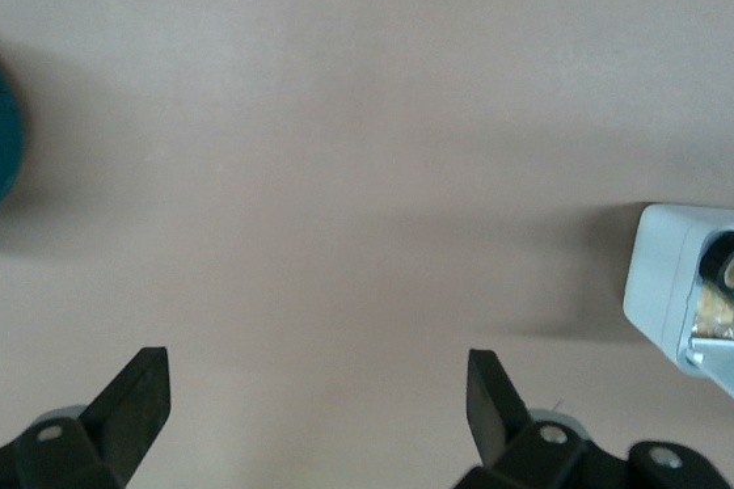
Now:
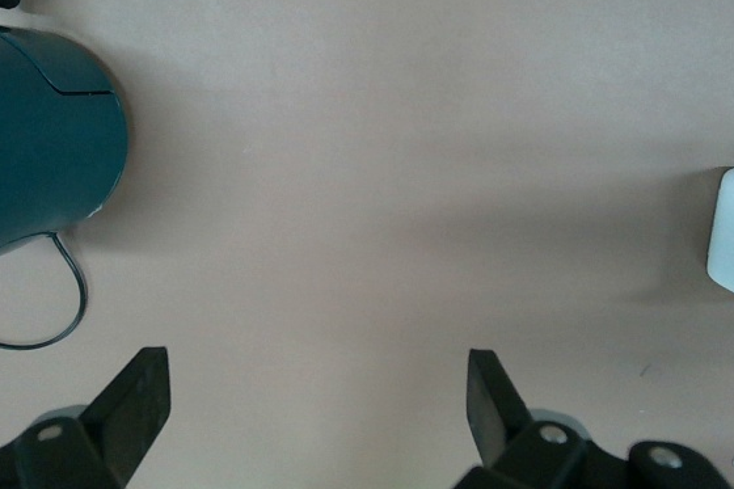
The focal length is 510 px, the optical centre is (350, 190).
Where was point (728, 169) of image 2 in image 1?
[648, 205]
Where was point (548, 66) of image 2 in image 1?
[466, 87]
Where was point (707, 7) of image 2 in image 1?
[632, 35]
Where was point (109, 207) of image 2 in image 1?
[5, 210]
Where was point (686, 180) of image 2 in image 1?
[605, 213]
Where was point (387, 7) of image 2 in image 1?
[298, 16]
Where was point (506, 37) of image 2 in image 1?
[423, 54]
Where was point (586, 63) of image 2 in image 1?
[505, 86]
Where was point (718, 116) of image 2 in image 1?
[640, 149]
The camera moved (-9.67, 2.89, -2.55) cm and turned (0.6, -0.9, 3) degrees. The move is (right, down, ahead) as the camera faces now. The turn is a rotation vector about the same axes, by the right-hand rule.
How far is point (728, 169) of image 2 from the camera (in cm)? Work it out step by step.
Match in image 1: (648, 205)
Lens distortion: small
With the camera's turn undone = (648, 205) rotated by (-0.6, 0.9, -3) degrees = (659, 195)
Shift in x = 659 - 728 = -69 px
Pixels from centre = 659 - 350 = 309 px
Depth = (focal length · move right - pixels from centre · move ahead) / shift = (510 · (-9.67) - 309 · (-2.55)) / (-69) = (-4931.7 - (-787.95)) / (-69) = -4143.75 / (-69) = 60.1 cm
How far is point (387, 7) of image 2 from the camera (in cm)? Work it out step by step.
Match in image 1: (298, 16)
Lens distortion: small
With the camera's turn undone = (298, 16) rotated by (-0.6, 0.9, -3) degrees = (297, 25)
Shift in x = 297 - 387 = -90 px
Pixels from centre = 297 - 350 = -53 px
Depth = (focal length · move right - pixels from centre · move ahead) / shift = (510 · (-9.67) - (-53) · (-2.55)) / (-90) = (-4931.7 - 135.15) / (-90) = -5066.85 / (-90) = 56.3 cm
